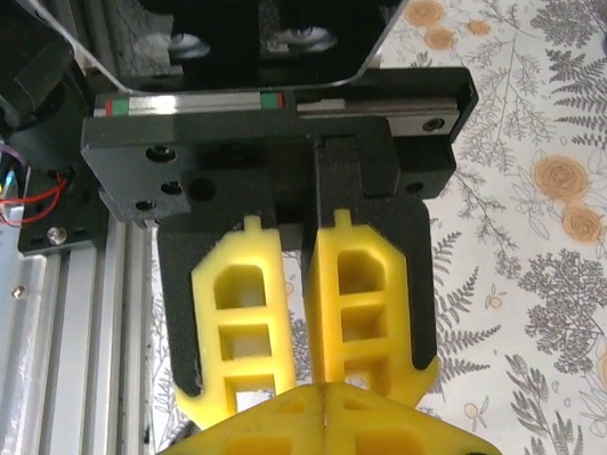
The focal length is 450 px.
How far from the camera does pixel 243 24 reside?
0.070m

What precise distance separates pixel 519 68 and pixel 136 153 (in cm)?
38.8

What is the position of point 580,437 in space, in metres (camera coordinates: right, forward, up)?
(0.163, 0.252, -0.124)

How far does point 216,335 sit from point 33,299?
0.314 metres

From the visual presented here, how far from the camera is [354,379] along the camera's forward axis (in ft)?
0.360

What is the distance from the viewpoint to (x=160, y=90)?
10.3 centimetres

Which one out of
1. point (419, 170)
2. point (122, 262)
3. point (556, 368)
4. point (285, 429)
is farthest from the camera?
point (122, 262)

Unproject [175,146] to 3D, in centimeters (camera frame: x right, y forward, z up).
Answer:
(-2.8, 10.0, 1.8)

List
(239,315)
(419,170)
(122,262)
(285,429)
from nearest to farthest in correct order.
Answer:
1. (285,429)
2. (239,315)
3. (419,170)
4. (122,262)

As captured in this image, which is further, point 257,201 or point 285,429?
point 257,201

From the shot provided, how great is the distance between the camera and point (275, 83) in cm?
10.1

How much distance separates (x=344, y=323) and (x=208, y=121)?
0.055 m

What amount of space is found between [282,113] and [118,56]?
0.036 m

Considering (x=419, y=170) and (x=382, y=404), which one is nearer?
(x=382, y=404)

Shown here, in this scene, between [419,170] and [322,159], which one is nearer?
[322,159]

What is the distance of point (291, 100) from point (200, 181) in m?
0.029

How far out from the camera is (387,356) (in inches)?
3.84

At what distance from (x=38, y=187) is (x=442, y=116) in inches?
14.43

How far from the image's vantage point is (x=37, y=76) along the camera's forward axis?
0.301 meters

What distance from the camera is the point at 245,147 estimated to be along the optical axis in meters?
0.102

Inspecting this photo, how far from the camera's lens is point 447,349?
286 mm

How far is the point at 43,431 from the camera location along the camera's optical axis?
0.975 ft

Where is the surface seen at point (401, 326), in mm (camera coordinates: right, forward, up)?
(22, 98, -22)
